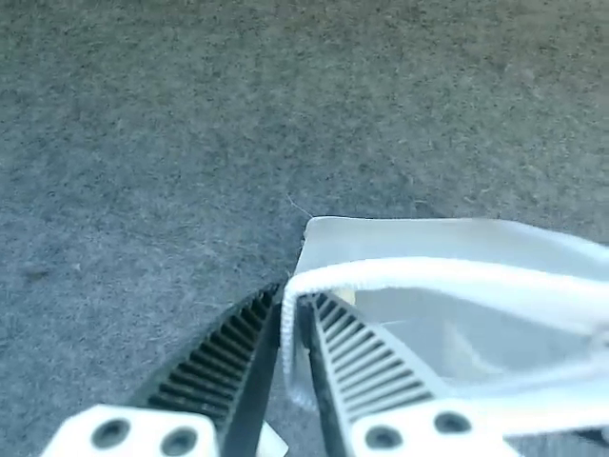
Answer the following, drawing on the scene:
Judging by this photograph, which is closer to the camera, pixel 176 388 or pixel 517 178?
pixel 176 388

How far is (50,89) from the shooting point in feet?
0.916

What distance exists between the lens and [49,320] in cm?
25.8

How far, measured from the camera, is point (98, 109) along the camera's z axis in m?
0.279

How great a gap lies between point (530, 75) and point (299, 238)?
19.4 cm

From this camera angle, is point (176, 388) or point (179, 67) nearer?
point (176, 388)

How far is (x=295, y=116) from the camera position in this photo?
0.929ft

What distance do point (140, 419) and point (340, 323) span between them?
0.166ft

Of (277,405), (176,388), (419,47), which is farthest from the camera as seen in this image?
(419,47)

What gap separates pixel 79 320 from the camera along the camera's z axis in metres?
0.259

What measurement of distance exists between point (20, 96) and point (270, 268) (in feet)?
0.643

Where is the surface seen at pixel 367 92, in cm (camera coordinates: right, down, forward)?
(4.4, -9.3, 28.8)

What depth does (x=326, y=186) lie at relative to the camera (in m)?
0.277

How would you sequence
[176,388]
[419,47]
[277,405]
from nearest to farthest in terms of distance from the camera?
[176,388]
[277,405]
[419,47]

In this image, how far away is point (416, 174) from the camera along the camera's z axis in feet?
0.919

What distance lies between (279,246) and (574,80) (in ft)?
0.759

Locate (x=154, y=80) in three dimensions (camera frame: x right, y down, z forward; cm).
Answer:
(-9.7, -9.9, 28.3)

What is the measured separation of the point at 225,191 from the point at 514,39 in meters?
0.223

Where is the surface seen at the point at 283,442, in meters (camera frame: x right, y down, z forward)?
(-0.011, 0.122, 0.250)

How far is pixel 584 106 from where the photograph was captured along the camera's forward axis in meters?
0.292

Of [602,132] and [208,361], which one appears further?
[602,132]

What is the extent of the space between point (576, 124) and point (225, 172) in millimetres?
237

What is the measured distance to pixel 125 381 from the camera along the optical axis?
254 mm
